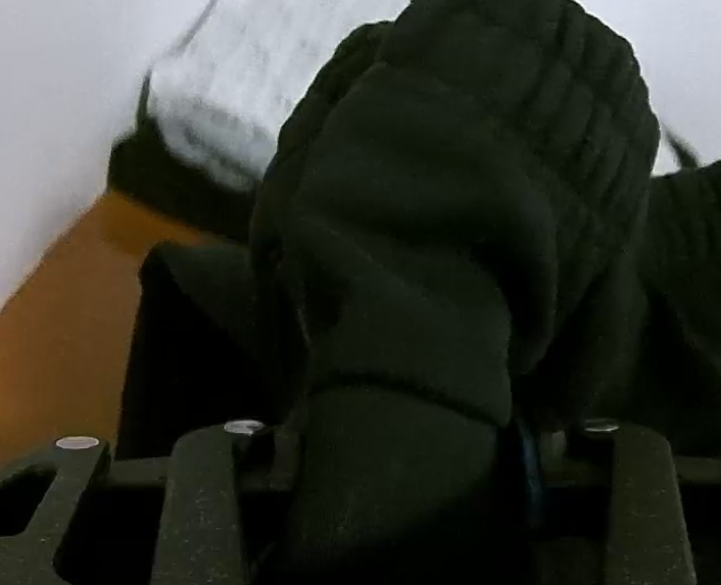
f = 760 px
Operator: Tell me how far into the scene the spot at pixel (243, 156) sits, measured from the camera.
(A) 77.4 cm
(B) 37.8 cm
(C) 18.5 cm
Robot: B
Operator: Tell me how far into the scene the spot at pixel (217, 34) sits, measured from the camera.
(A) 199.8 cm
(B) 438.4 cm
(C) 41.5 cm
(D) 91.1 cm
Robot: C
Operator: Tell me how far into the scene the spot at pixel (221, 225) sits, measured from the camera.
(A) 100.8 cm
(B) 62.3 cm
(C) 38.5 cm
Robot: C
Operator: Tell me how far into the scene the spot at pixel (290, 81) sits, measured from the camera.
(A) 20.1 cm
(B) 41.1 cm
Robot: B
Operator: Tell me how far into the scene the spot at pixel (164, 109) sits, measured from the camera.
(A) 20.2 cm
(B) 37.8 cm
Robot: B
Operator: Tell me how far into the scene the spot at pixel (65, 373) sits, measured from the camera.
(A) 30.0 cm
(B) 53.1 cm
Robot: A
